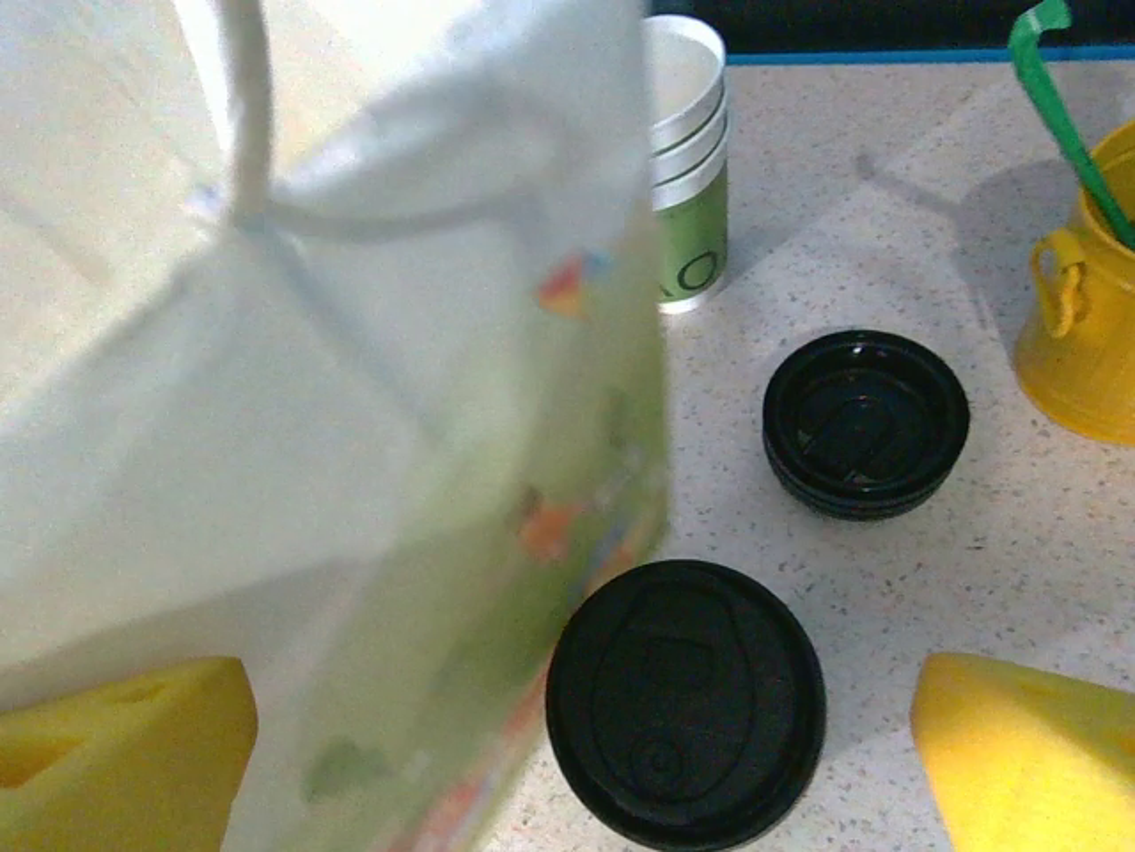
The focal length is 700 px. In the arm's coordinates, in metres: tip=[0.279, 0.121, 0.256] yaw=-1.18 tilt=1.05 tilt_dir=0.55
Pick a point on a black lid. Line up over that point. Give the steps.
Black lid: pixel (687, 710)
Going straight down, the gripper lands at: (699, 785)
Error right in the picture ≈ -0.002 m
Error up in the picture ≈ 0.019 m
Picture right, in the arm's axes = (cos(yaw), sin(yaw)) = (cos(-1.18), sin(-1.18)) = (0.381, -0.925)
Picture up, in the arm's axes = (-sin(yaw), cos(yaw)) = (0.925, 0.381)
Move = error right × picture right + error up × picture up = -0.002 × (0.381, -0.925) + 0.019 × (0.925, 0.381) = (0.017, 0.009) m
Target = tip + move = (0.279, 0.121) + (0.017, 0.009) = (0.296, 0.130) m
Length of the move = √(0.017² + 0.009²) = 0.019 m
Lined up before the move (within 0.02 m)? 0.019 < 0.02, so yes
